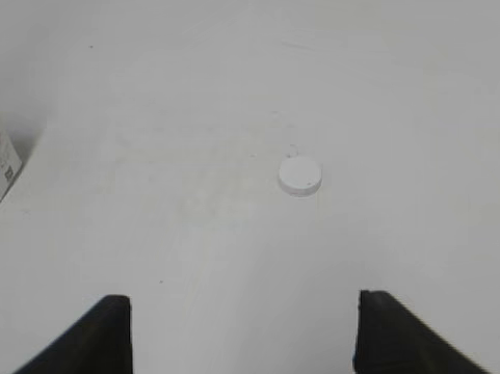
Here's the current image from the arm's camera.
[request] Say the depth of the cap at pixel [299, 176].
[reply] 46.0 centimeters
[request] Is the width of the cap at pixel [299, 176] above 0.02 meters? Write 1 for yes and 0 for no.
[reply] 1
